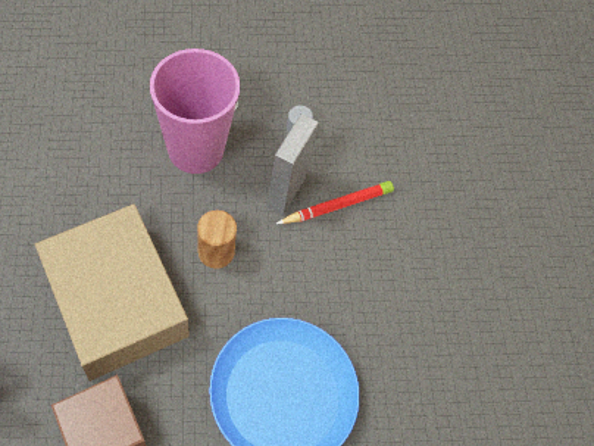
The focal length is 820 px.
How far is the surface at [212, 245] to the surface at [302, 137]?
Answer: Roughly 10.3cm.
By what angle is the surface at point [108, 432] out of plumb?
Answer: Roughly 90°.
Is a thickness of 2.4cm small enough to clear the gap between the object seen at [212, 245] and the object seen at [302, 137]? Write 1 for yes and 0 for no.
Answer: 1
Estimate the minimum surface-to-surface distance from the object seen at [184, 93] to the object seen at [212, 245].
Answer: Roughly 5.3cm.
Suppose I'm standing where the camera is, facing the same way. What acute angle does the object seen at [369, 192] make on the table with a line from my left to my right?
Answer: Roughly 23°.
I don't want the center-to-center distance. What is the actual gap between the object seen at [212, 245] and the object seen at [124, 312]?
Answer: Roughly 3.3cm.
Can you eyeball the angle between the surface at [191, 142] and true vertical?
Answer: Roughly 6°.
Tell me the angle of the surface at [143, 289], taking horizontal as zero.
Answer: Roughly 0°.
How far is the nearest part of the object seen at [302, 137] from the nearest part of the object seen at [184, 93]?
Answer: Roughly 4.5cm.
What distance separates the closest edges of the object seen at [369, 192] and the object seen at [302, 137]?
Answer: Roughly 0.4cm.
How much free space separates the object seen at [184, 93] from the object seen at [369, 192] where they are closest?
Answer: Roughly 7.2cm.
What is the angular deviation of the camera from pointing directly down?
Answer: Roughly 26°.
